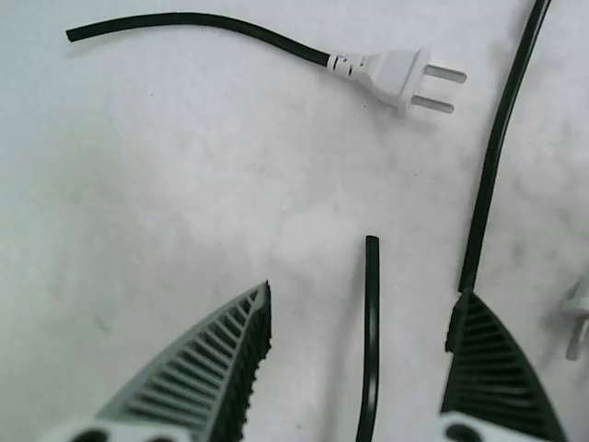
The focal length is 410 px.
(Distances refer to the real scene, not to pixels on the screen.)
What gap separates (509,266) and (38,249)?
7.92 inches

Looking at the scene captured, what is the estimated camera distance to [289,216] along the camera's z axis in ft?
0.562

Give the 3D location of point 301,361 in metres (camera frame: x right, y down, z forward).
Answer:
(0.003, 0.054, 0.161)

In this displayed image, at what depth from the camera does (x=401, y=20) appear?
175 millimetres

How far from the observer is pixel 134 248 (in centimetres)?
18.3

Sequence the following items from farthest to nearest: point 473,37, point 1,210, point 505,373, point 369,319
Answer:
1. point 1,210
2. point 473,37
3. point 369,319
4. point 505,373

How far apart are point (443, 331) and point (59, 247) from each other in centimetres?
16.9

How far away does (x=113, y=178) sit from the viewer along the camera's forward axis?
0.627 feet

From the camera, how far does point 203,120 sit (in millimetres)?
186

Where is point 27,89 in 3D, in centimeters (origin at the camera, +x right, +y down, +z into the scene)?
(-13.5, -6.6, 20.9)

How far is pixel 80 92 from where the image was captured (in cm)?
20.2

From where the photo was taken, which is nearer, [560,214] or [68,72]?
[560,214]

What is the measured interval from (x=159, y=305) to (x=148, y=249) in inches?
0.98

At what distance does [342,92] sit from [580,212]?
100 mm

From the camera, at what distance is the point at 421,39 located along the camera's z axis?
6.78 inches

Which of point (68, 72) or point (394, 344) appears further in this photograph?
point (68, 72)

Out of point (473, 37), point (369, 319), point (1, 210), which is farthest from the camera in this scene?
point (1, 210)

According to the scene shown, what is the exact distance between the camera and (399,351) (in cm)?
15.5

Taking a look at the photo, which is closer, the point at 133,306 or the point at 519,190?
the point at 519,190

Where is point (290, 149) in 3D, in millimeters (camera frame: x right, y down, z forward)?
(-2, -30, 176)

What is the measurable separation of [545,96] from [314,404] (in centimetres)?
14.6

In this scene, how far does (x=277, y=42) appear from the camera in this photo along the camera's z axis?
181mm

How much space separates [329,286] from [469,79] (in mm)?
99
